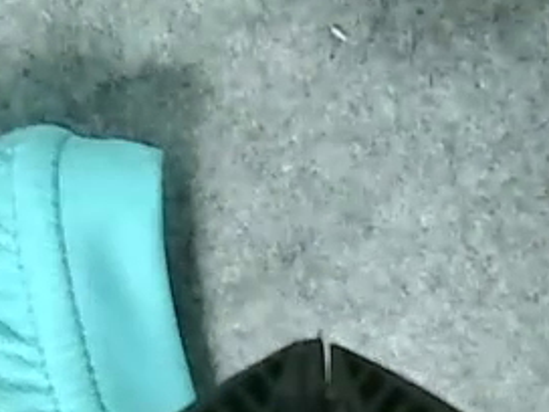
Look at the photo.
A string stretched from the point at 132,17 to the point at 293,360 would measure 9 centimeters.
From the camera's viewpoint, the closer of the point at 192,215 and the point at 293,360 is the point at 293,360.
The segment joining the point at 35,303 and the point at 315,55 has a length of 7 centimeters.
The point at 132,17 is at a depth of 19 centimeters.
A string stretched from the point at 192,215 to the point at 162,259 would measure 2 centimeters.
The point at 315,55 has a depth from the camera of 18 centimeters.
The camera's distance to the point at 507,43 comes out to 18 centimeters.
